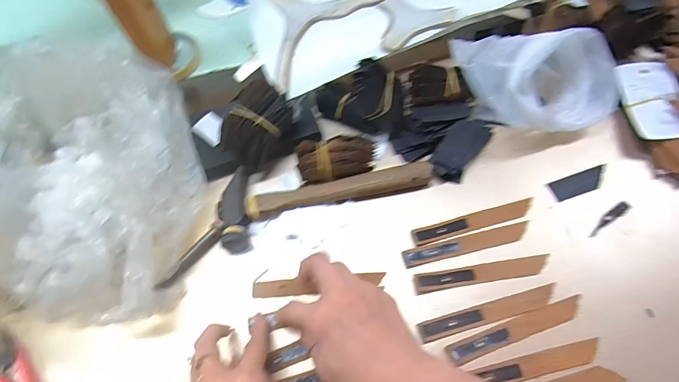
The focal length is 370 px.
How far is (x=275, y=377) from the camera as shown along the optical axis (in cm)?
31.8

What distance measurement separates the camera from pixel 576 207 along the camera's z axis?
0.368 metres

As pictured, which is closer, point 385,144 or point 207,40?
point 385,144

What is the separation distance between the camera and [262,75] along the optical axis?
0.445 metres

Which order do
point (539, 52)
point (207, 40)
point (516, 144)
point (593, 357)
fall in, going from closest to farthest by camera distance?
point (593, 357) → point (539, 52) → point (516, 144) → point (207, 40)

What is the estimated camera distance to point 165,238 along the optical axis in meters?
0.339

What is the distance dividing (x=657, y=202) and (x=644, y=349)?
145mm

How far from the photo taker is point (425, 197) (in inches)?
15.16

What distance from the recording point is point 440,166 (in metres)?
0.385

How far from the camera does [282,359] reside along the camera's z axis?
1.047 feet

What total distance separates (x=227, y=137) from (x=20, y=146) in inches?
8.81

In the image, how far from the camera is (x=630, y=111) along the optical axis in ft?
1.313

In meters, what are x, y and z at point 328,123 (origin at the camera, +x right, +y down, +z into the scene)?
(-0.012, -0.077, 0.429)

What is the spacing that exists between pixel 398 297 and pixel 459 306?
0.178 feet

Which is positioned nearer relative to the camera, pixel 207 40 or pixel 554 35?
pixel 554 35

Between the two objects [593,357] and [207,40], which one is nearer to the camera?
[593,357]

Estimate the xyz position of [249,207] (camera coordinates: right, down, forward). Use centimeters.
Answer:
(-9.0, 1.6, 37.2)

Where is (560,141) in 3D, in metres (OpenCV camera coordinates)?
(0.244, -0.055, 0.413)

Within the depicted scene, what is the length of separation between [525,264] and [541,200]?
70 millimetres

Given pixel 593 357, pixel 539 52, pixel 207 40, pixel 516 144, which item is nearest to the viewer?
pixel 593 357

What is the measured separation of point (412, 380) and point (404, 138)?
24.8cm

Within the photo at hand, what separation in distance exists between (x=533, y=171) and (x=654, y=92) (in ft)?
0.520

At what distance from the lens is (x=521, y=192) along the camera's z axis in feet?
1.254
